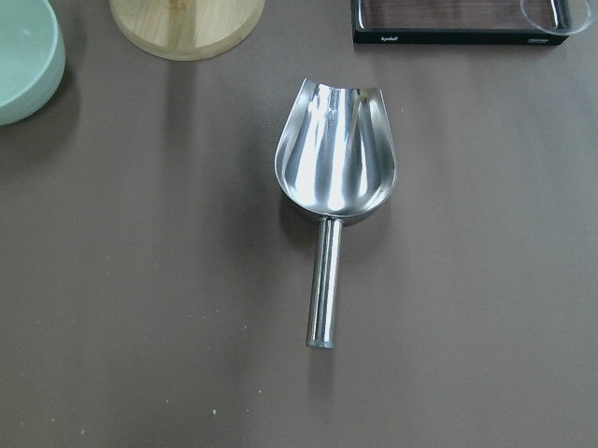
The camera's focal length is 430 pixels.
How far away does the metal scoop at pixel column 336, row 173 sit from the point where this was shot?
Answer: 35.2 cm
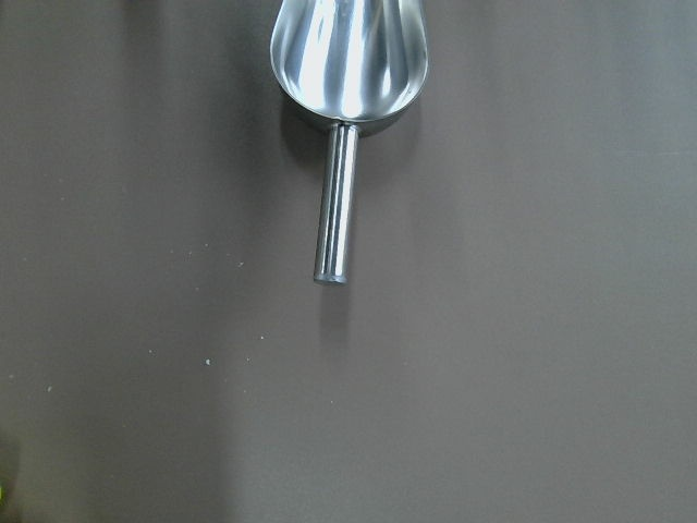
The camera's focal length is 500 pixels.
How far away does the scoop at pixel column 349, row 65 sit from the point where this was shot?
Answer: 31.7 cm
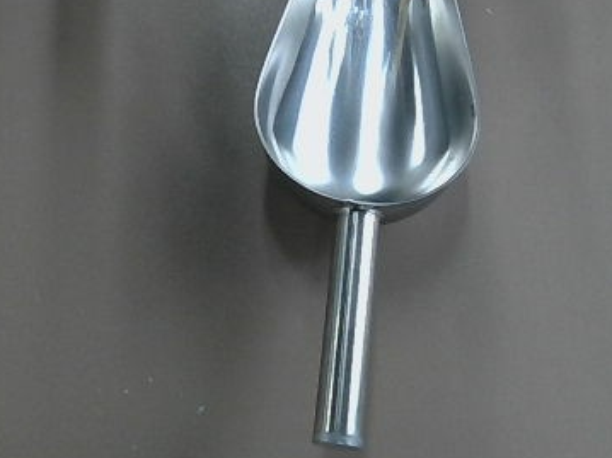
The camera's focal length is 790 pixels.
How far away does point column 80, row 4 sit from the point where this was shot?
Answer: 38.6 cm
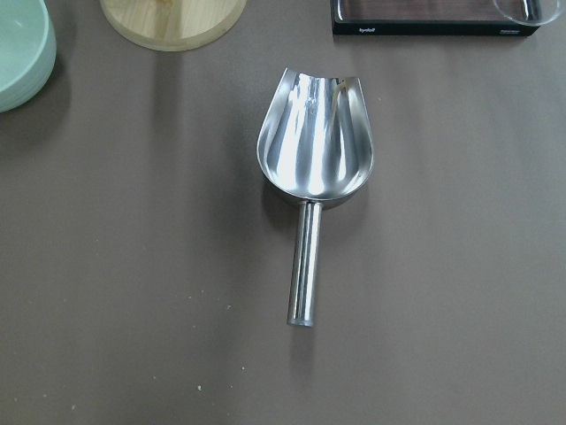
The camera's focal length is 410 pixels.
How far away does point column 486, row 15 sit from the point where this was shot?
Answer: 40.3 cm
